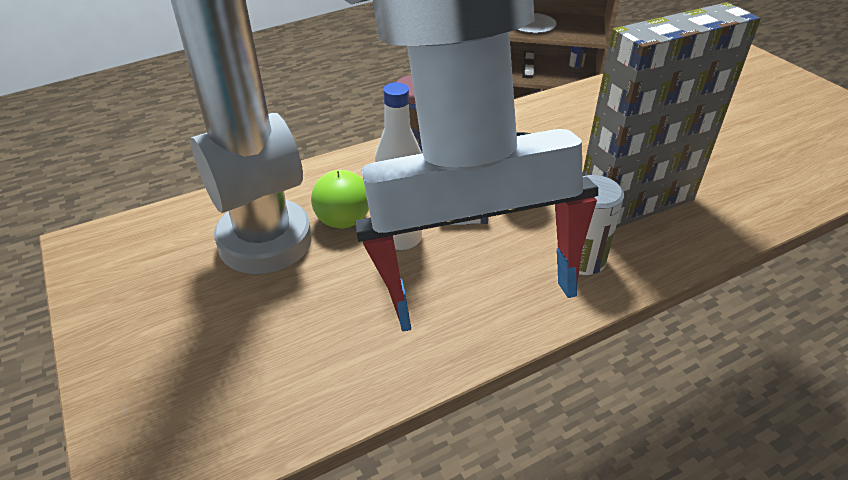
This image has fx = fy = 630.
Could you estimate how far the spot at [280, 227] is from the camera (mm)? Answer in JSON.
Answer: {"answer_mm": 836}
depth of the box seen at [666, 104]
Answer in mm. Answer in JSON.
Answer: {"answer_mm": 787}
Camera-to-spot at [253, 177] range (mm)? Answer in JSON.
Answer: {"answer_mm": 752}
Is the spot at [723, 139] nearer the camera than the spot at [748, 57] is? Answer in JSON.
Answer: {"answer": true}
